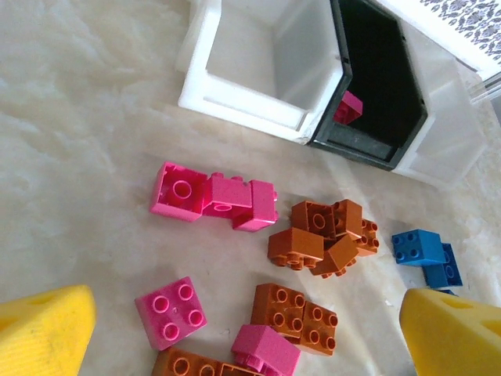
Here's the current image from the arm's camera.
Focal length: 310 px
Question: Would the pink brick seen at (171,312) need a longer hook than the blue lego seen at (416,247) to pull it in to the camera?
Answer: No

Question: To keep a tool well away from the blue lego seen at (416,247), on which side of the pink brick seen at (171,312) should it wait, left or right in the image?
Answer: Left

Question: Along the image's horizontal, which way should someone push the blue lego seen at (416,247) to move it toward the pink brick seen at (171,312), right or left?
Answer: Left

Question: If this image were a map with north pointing up, which of the pink brick seen at (171,312) or the blue lego seen at (416,247) would lie further north?
Answer: The blue lego

